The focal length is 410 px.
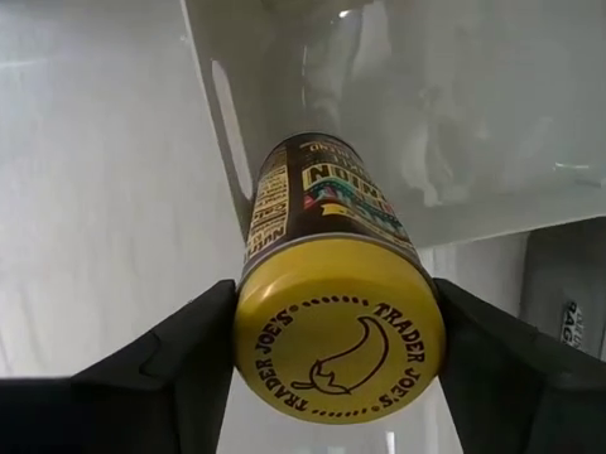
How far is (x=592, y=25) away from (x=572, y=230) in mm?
103

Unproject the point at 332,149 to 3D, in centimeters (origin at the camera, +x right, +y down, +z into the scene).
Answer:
(1.1, -2.8, 14.6)

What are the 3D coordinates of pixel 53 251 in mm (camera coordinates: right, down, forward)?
(-158, 16, 254)

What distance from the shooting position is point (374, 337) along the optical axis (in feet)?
0.275

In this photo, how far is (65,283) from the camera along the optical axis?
0.258m

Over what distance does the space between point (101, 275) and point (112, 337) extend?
0.043 metres

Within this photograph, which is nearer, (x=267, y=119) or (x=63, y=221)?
(x=267, y=119)

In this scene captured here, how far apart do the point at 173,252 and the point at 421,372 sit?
7.56 inches

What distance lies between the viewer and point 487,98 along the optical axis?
21.6cm

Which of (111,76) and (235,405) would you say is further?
(235,405)

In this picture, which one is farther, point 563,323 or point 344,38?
point 344,38

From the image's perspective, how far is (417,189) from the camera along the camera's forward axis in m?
0.227

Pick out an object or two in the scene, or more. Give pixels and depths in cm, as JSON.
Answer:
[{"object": "brown-labelled spice jar", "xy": [325, 203], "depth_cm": 10.1}]

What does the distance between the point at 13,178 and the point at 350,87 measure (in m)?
0.210

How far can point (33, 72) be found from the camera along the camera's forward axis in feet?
0.762

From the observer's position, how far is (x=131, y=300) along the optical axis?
10.13 inches

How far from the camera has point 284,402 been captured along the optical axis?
0.306 ft

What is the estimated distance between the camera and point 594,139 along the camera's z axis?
216 mm
